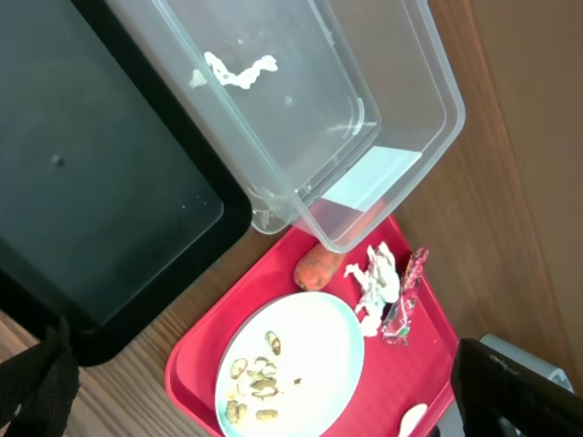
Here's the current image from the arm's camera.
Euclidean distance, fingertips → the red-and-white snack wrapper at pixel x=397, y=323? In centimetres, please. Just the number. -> 43.9
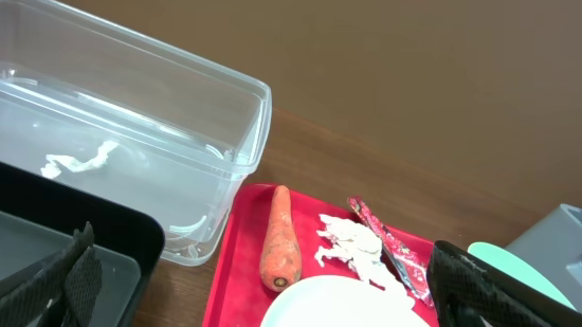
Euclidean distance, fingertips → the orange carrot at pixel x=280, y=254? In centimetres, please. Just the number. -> 20.3
